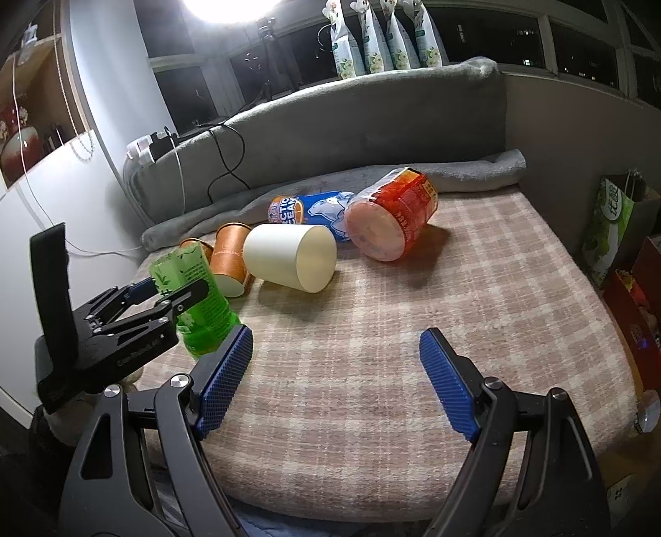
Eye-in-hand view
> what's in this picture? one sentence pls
A gripper's-eye view of a plaid-covered surface with several cups and containers lying on their sides, while a second gripper on the left reaches for a green cup.
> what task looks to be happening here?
It looks like a gripper is picking up or placing the green cup.
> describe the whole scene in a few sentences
Paper cups, a green see-through cup, a blue can-like container and a red tub are grouped on a beige and brown plaid cloth. Two black jaws with blue pads frame the bottom of the view, and another black gripper is at the left by the green cup. Behind them is a grey padded backrest, with a bright lamp, dark windows and some upright bags along the ledge.
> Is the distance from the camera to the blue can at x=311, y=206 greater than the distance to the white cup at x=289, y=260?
Yep
